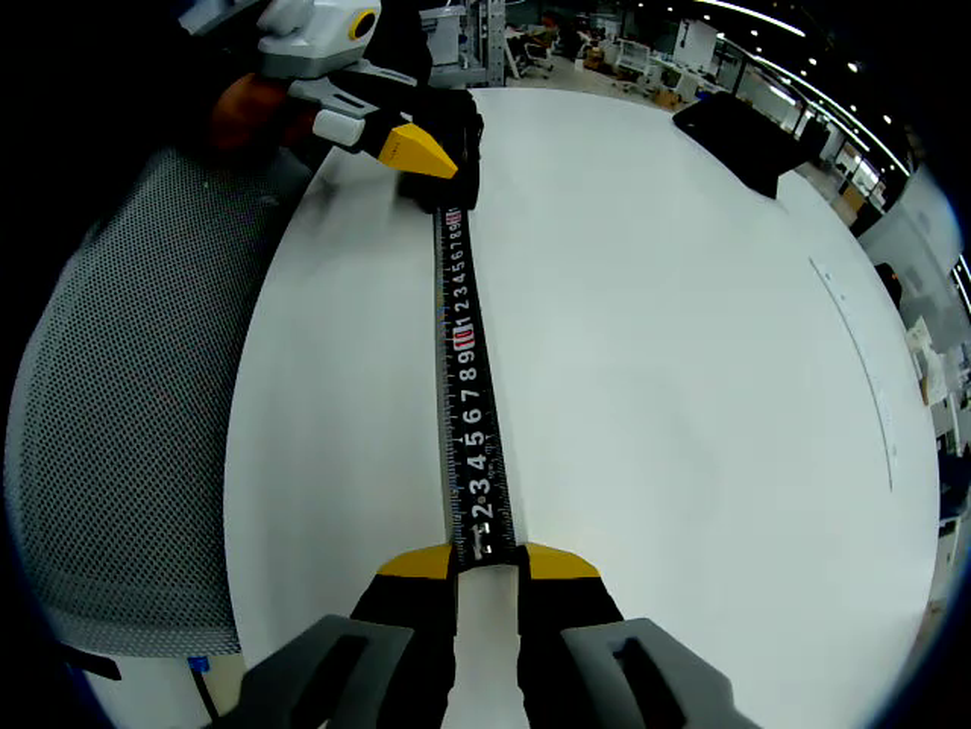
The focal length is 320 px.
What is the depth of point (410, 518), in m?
0.131
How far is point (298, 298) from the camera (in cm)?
18.0
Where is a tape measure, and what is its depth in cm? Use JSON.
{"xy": [483, 539], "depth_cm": 10.7}
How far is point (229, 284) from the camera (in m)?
0.181
